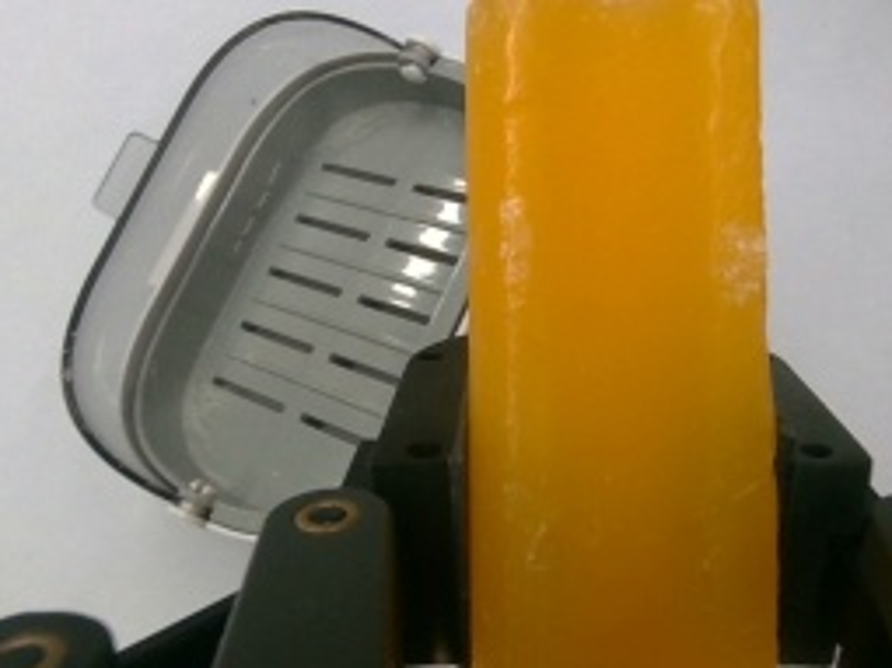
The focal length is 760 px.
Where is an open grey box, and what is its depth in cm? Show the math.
Position in the image: (271, 299)
Opposite edges: (119, 466), (427, 51)
Size in the image = sqrt((427 - 119)**2 + (466 - 51)**2) = 517 px
True size ~ 12.6 cm
Depth = focal length * true size / size in the image = 760 * 12.6 / 517 = 18.5 cm
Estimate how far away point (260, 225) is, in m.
0.208
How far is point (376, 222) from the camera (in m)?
0.199
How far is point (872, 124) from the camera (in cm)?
22.9
